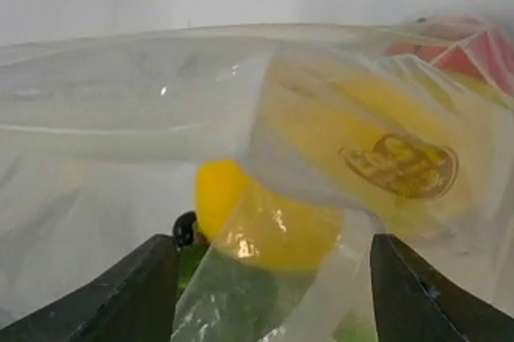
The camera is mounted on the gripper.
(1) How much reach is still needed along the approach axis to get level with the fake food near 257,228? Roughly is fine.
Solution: 1 inch
